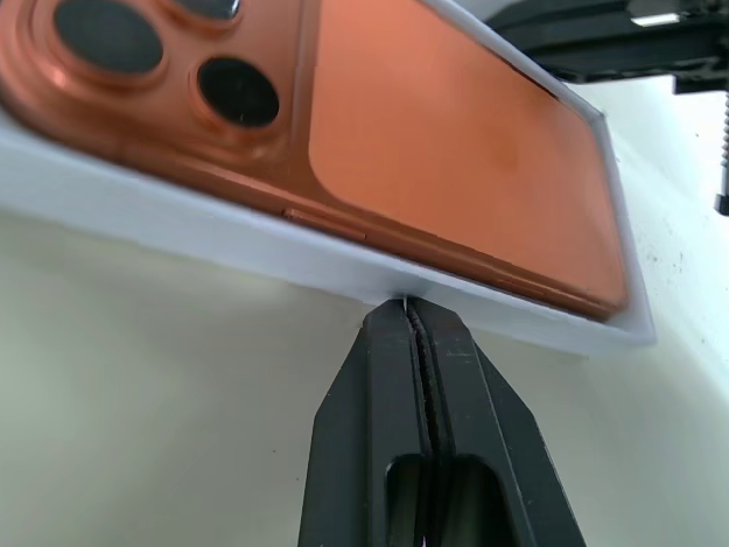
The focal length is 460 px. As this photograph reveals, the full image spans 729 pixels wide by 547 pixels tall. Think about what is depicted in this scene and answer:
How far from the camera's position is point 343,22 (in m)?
0.101

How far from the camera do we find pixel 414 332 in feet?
0.252

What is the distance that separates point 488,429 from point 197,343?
2.07 inches

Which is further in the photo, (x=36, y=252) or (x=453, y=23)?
(x=453, y=23)

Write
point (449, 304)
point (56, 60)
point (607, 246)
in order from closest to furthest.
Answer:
point (56, 60), point (449, 304), point (607, 246)

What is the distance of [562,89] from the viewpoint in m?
0.155

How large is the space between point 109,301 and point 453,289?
0.208 feet

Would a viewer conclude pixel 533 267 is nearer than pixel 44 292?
No

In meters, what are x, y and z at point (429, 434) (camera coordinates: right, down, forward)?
(0.009, 0.022, 0.061)

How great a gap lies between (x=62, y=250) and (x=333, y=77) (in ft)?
0.195

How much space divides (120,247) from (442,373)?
59mm

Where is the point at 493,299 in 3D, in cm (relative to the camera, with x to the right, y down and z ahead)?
(2.7, 0.5, 9.8)

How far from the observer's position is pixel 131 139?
0.066 metres

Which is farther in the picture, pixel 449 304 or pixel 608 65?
pixel 608 65

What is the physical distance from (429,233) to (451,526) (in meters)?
0.053

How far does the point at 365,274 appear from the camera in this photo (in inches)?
3.50

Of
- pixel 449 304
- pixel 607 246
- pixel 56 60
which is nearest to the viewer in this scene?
pixel 56 60

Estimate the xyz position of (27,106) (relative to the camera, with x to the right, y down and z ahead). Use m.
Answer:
(-0.046, -0.023, 0.061)

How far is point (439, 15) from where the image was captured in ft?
0.425

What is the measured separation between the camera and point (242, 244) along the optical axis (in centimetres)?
8.1

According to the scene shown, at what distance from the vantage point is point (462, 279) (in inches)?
3.91

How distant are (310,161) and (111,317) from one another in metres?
0.044

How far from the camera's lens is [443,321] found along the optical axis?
8.0 centimetres
